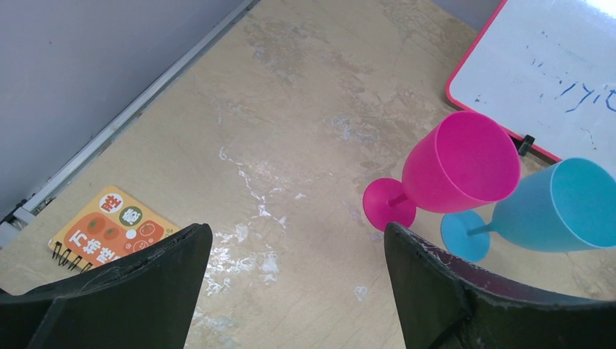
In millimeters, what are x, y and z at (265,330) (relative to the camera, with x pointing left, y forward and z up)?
(50, 327, -161)

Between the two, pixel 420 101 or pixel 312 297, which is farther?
pixel 420 101

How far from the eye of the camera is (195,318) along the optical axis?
1.039ft

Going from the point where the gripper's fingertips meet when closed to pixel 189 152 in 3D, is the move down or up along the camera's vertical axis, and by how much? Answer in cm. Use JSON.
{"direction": "up", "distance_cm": 5.5}

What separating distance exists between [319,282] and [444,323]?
0.937ft

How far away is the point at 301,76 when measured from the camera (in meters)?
0.450

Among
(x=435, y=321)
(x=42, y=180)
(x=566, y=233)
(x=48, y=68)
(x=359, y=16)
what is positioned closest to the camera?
(x=435, y=321)

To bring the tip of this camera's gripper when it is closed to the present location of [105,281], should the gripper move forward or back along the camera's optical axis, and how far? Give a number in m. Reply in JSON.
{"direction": "back", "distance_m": 0.069}

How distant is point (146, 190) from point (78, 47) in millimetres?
157

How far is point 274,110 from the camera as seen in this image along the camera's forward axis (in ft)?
1.381

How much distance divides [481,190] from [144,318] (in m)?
0.289

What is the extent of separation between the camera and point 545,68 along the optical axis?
0.426m

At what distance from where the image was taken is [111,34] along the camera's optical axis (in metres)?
0.334

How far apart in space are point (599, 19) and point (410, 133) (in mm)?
266

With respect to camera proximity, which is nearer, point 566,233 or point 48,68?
point 566,233

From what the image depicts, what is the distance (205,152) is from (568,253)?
523 millimetres

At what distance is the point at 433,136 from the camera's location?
25.7cm

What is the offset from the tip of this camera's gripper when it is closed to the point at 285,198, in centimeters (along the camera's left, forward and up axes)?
(2.6, 23.4, 0.0)

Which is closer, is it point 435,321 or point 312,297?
point 435,321

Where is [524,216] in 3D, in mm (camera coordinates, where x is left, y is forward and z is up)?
(-197, 288, -36)

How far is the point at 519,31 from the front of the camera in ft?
1.367

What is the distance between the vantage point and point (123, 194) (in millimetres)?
335

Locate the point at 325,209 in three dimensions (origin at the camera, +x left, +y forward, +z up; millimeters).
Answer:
(-15, 388, -40)

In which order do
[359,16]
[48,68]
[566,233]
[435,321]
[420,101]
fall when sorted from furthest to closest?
[359,16], [420,101], [48,68], [566,233], [435,321]

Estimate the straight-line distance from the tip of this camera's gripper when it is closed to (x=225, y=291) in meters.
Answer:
0.224

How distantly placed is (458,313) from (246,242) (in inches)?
11.91

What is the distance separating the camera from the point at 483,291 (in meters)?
0.069
